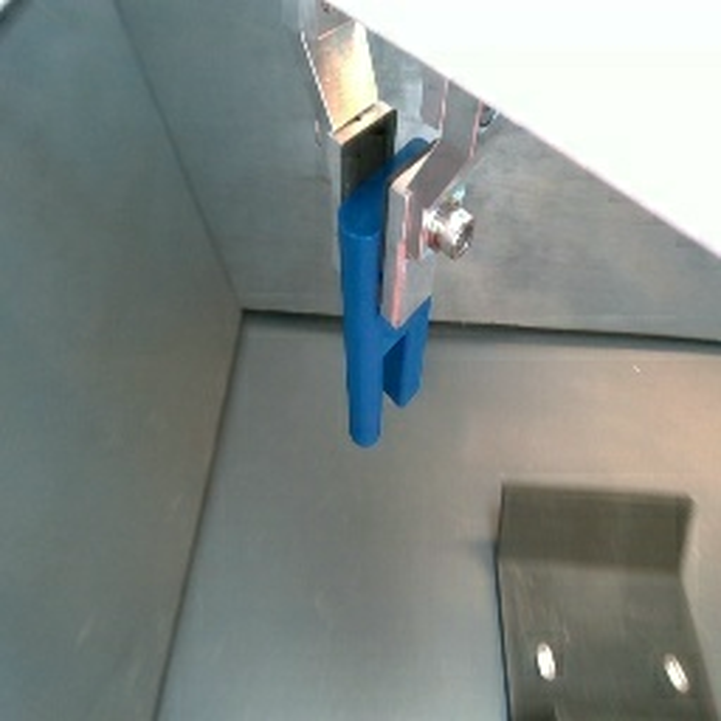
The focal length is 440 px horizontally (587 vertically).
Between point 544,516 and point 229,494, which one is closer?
point 544,516

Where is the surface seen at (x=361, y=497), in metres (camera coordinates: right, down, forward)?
(0.007, 0.072, 0.319)

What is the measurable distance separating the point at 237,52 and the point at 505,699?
0.40 m

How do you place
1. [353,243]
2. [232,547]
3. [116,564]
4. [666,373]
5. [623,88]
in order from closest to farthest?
[623,88], [353,243], [116,564], [232,547], [666,373]

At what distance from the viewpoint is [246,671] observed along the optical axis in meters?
0.27

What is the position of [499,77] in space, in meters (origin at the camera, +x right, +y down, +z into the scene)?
(0.025, -0.036, 0.073)

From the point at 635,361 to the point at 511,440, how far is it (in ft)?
0.42

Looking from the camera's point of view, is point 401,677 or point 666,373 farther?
point 666,373

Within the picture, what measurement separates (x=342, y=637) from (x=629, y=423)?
0.25 meters

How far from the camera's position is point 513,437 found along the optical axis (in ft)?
1.11

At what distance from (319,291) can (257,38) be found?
16.1cm

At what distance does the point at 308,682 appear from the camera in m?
0.27

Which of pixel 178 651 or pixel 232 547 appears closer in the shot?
pixel 178 651

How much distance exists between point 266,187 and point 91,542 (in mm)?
235

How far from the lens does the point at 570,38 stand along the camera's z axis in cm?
6.4

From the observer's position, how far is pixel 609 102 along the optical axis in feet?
0.21

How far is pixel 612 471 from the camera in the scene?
0.32 meters

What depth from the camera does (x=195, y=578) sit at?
295mm

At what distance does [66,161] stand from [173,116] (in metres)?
0.10

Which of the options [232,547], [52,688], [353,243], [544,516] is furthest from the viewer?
[232,547]

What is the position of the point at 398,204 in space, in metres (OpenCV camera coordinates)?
(0.012, -0.030, 0.112)

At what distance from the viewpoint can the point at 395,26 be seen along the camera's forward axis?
3.26 inches

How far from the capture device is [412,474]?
12.83 inches
